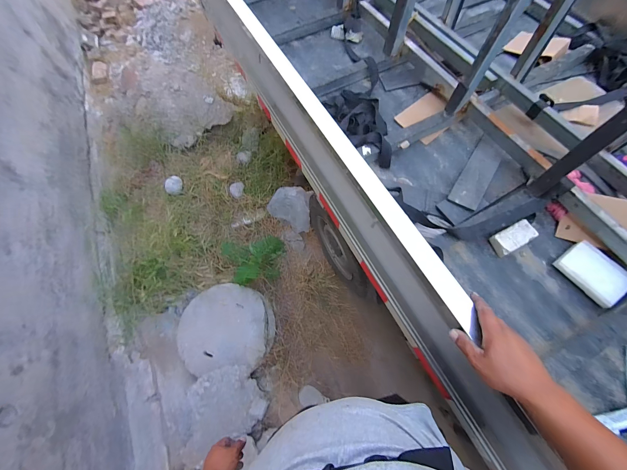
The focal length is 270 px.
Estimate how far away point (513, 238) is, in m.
0.887
